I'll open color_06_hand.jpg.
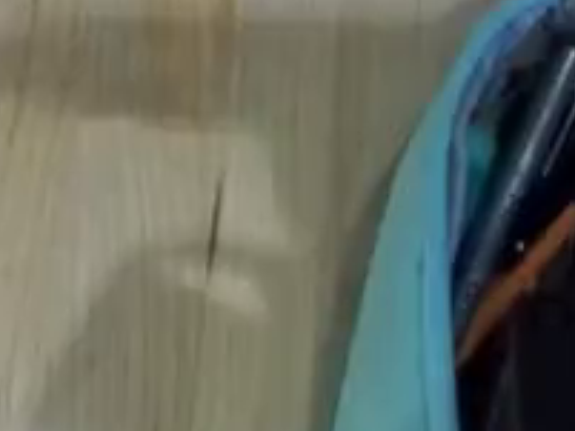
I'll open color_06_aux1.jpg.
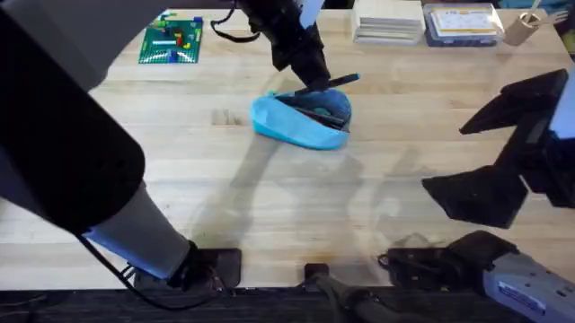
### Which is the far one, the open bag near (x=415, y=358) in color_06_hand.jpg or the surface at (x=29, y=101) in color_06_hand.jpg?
surface at (x=29, y=101) in color_06_hand.jpg

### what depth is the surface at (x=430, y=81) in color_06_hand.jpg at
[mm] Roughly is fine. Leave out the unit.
359

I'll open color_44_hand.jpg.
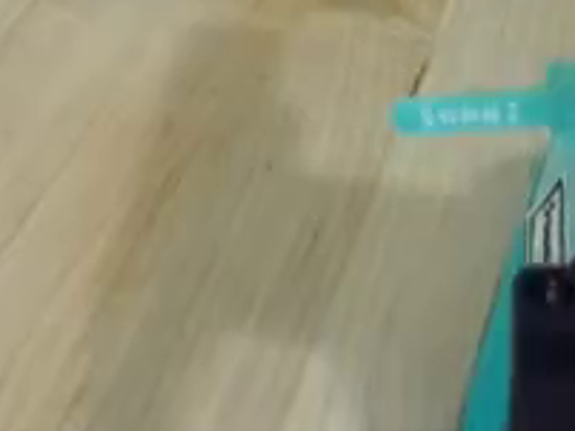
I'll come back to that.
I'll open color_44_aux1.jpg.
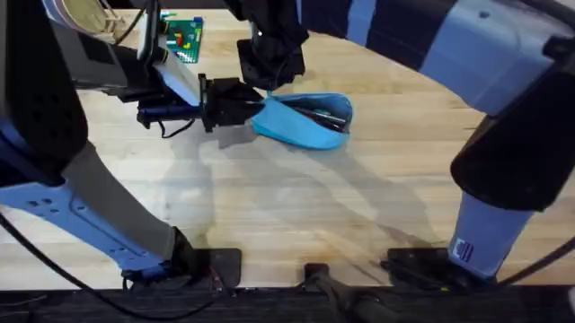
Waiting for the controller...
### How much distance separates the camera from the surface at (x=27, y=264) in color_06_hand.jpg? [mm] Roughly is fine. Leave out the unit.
357

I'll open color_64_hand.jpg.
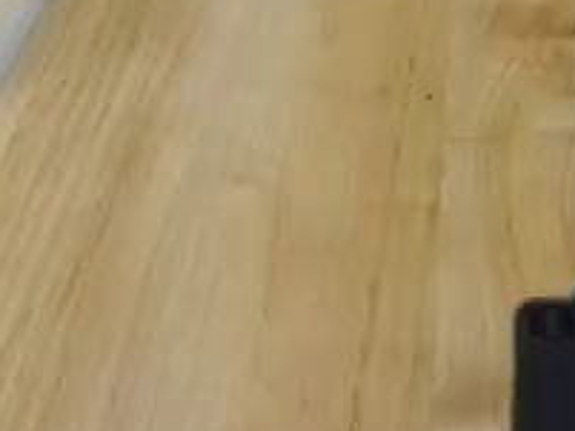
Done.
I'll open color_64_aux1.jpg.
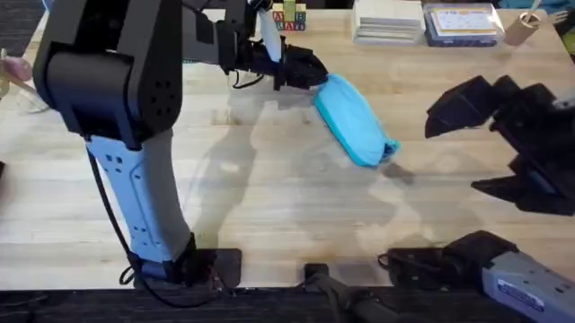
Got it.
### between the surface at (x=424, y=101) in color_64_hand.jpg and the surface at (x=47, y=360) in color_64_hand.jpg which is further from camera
surface at (x=424, y=101) in color_64_hand.jpg

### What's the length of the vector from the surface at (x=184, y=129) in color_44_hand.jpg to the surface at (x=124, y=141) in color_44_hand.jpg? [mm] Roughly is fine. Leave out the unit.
18

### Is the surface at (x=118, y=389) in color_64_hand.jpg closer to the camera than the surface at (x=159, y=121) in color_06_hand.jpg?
Yes

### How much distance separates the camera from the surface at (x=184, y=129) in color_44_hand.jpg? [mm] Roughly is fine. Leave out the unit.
343

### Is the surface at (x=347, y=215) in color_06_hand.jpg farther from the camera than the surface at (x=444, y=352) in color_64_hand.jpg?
Yes

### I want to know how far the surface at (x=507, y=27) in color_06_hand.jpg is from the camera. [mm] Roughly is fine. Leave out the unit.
288

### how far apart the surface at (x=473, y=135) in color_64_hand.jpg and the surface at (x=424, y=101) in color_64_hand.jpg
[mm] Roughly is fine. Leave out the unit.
20

